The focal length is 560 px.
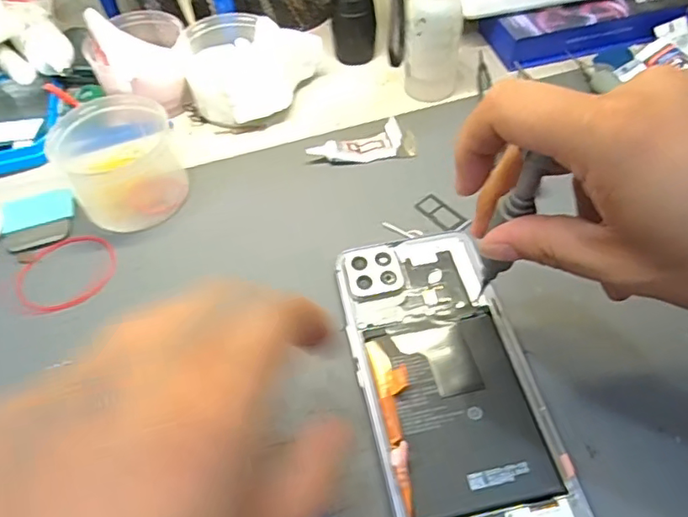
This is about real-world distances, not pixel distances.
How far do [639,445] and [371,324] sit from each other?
0.126 m

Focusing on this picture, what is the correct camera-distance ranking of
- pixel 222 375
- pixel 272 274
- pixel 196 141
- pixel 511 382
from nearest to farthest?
1. pixel 222 375
2. pixel 511 382
3. pixel 272 274
4. pixel 196 141

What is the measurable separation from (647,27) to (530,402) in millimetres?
320

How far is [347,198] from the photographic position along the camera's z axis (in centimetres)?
32.9

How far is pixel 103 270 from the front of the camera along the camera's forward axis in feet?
1.006

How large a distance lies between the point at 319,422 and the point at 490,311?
97 mm

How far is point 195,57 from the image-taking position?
38.5cm

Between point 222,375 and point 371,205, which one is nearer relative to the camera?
point 222,375

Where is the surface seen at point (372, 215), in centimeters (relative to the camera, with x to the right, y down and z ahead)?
(1.6, -2.5, 32.1)

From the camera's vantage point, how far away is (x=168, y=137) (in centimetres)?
36.8

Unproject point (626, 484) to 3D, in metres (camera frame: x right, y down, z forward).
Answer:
(0.114, 0.092, 0.227)

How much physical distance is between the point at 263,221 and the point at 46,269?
122 mm

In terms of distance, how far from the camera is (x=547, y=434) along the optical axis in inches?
9.23

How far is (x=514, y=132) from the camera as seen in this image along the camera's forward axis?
0.590 feet

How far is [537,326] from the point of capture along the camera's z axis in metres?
0.272

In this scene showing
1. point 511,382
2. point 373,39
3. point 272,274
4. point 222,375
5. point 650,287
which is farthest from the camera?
point 373,39

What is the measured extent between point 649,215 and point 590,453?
12.2 cm

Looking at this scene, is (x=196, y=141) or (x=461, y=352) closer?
(x=461, y=352)

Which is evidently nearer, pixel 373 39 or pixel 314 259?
pixel 314 259

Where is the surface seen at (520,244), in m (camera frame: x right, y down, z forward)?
(0.065, -0.005, 0.206)

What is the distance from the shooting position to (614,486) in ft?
0.746

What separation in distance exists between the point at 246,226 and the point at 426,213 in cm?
10.4

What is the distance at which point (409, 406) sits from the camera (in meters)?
0.244
